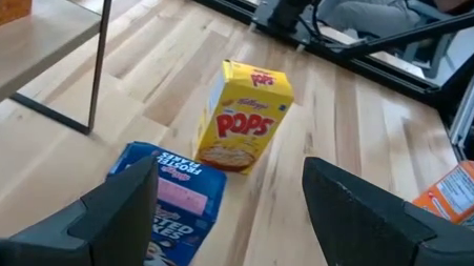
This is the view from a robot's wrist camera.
- Is the yellow cereal box @ 251,90 left or right of the gripper, and by how much?
A. right: 3.5 centimeters B. left: 3.5 centimeters
- A
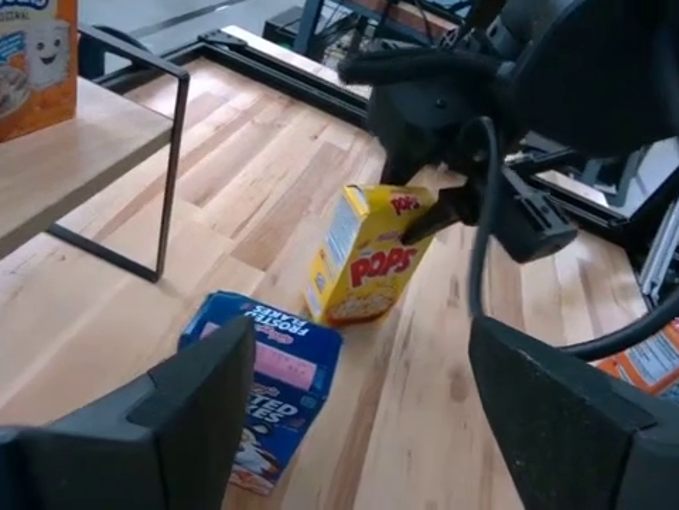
- Is the blue cereal box @ 297,347 left or right of the gripper, and by how much?
A. left: 2.4 centimeters B. right: 2.4 centimeters
- A
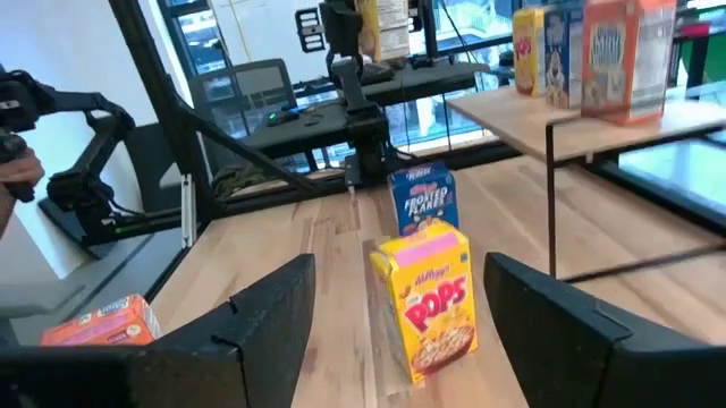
- Is the orange box @ 629,24 left or right of the gripper, and by how much?
A. right: 23.1 centimeters B. left: 23.1 centimeters
- A
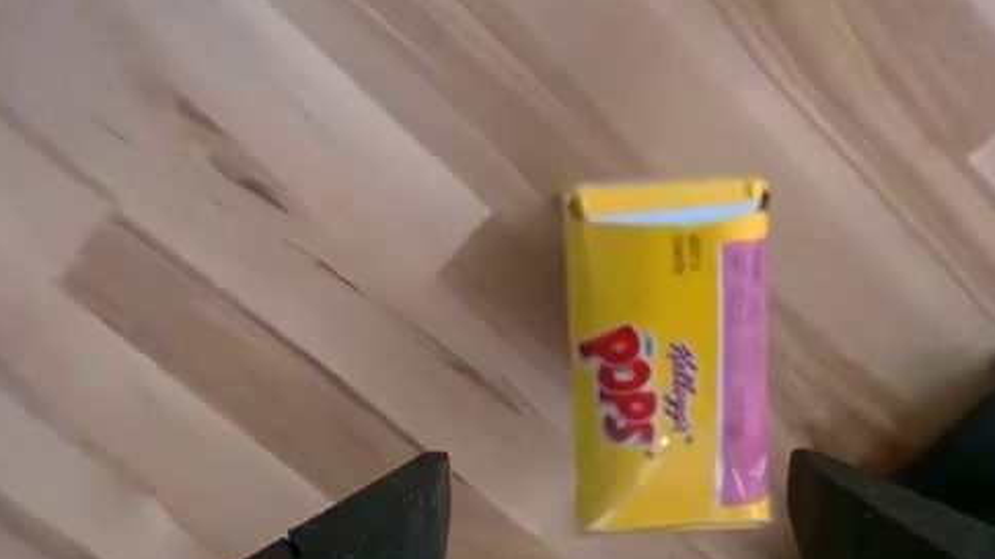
- Is the yellow cereal box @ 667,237 left or right of the gripper, and by how much? Measure in centimeters.
- Right: 0.8 centimeters.
